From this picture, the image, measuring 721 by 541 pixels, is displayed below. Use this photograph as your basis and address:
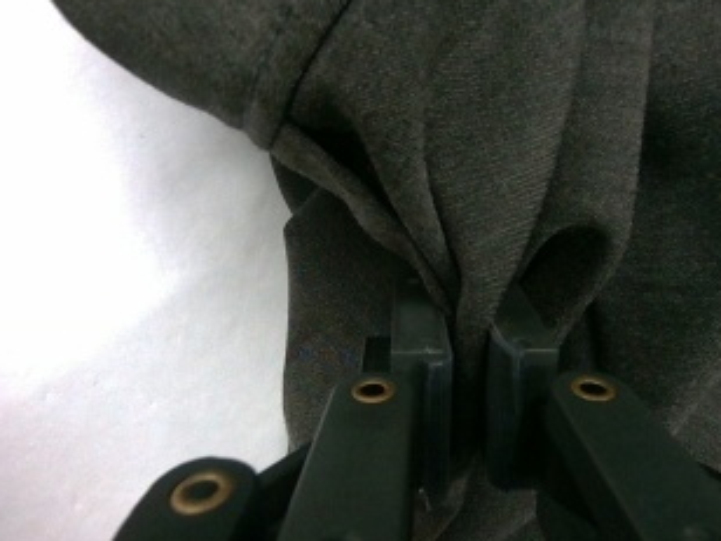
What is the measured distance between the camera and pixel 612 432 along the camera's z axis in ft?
0.197

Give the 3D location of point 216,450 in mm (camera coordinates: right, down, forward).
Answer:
(-38, 48, 139)

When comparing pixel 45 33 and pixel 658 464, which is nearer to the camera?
pixel 658 464

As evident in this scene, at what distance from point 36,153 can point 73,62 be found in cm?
3.0

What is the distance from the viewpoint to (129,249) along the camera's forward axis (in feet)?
0.483

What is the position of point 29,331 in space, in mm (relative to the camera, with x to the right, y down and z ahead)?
(-86, 16, 141)

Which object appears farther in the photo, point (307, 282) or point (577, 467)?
point (307, 282)

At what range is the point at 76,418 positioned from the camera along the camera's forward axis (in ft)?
0.451

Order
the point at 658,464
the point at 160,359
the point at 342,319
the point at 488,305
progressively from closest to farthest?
1. the point at 658,464
2. the point at 488,305
3. the point at 342,319
4. the point at 160,359

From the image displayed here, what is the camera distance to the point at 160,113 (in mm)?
156

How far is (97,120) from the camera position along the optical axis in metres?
0.153

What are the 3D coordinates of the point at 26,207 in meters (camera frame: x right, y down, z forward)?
(-0.090, -0.017, 0.147)

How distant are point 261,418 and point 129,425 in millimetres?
33

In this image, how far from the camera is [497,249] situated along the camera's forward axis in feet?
0.280

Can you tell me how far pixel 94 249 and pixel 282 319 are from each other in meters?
0.054

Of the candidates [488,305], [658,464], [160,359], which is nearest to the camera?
[658,464]

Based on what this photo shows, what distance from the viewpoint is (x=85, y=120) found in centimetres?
15.3

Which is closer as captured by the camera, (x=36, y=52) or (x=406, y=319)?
(x=406, y=319)

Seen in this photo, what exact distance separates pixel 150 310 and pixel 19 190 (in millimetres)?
48

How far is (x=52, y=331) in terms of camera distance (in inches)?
5.56

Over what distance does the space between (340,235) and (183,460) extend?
7.5 cm

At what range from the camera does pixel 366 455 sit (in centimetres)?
5.9

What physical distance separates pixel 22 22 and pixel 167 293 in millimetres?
91
